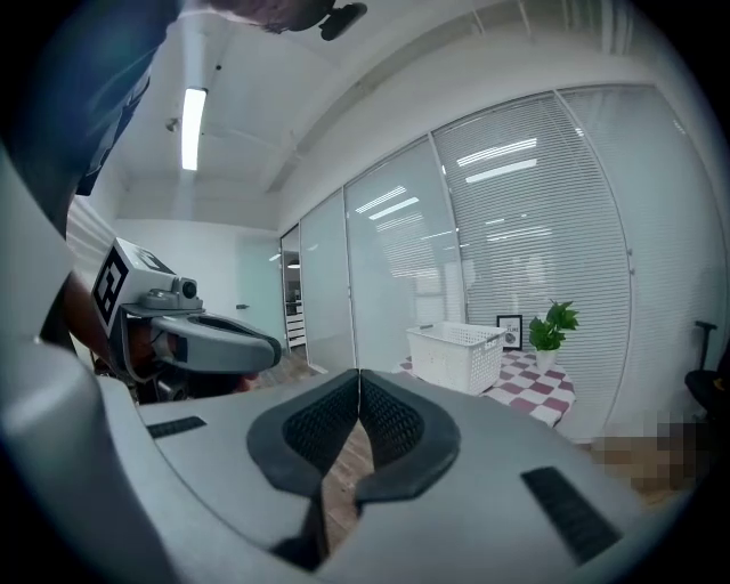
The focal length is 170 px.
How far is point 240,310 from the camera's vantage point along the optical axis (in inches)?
109.04

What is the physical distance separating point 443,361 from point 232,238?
372.0cm

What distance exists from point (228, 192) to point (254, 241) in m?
1.178

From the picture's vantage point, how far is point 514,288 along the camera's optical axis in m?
0.841

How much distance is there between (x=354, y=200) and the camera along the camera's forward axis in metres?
1.792

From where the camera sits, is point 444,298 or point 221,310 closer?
point 444,298

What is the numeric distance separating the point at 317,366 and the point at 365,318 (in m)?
1.375

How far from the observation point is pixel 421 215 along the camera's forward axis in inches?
49.86

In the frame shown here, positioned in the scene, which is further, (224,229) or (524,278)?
(224,229)

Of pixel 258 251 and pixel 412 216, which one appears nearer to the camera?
pixel 412 216

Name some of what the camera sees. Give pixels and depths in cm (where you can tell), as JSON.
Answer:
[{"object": "small potted plant", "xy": [551, 323]}, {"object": "white slatted basket", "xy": [456, 355], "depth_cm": 49.6}]

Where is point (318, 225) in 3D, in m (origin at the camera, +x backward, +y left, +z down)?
(-2.276, 0.617, -0.868)

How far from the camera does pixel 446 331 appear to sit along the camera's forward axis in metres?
0.835

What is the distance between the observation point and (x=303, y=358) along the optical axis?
9.758 feet

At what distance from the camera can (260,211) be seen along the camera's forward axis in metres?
3.144

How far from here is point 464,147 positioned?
95.9 cm

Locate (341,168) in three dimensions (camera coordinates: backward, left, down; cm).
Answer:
(-188.6, 26.9, -148.9)

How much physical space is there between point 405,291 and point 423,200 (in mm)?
756
